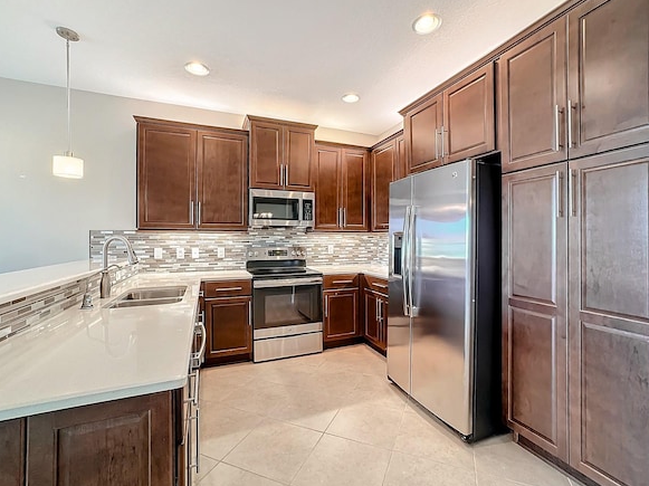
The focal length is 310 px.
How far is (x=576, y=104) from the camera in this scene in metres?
1.51

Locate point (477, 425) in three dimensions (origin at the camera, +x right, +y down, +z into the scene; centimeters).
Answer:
(97, 115, 193)

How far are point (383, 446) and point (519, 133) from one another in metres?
2.09

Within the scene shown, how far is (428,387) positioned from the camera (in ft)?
7.30

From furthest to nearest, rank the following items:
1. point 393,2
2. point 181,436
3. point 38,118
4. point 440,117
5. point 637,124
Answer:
point 38,118, point 440,117, point 393,2, point 637,124, point 181,436

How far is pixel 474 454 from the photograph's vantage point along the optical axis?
184 centimetres

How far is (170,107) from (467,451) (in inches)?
160

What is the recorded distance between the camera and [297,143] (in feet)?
11.6

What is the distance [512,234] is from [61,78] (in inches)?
157

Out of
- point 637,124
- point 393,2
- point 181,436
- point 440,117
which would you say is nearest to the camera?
point 181,436

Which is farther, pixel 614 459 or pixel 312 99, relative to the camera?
pixel 312 99

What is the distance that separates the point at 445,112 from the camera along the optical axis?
7.46ft

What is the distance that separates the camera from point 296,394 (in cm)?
259

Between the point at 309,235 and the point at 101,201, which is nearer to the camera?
the point at 101,201

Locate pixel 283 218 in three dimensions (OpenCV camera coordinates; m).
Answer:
(-0.46, -0.28, 3.53)

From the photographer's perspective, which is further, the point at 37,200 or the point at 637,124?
the point at 37,200

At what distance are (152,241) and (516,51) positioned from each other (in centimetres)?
356

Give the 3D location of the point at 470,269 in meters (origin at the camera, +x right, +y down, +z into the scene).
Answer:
(0.92, 0.17, 1.89)

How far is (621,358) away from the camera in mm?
1359

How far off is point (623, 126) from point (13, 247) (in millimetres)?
4526

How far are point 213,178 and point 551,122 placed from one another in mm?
2957

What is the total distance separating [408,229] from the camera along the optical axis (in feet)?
7.86

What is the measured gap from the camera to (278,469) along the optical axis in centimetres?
176
